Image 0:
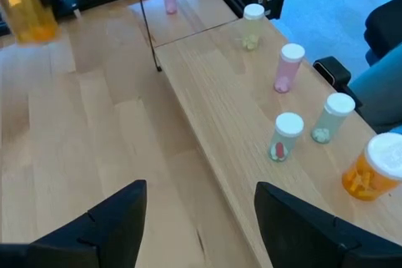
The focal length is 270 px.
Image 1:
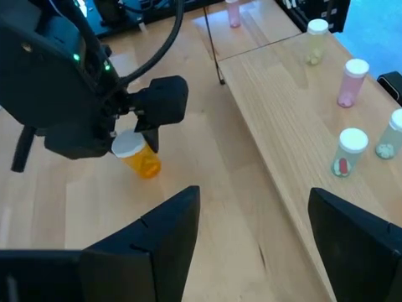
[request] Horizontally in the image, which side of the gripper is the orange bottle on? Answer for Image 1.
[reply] Left
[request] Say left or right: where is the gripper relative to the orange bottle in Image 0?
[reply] Left
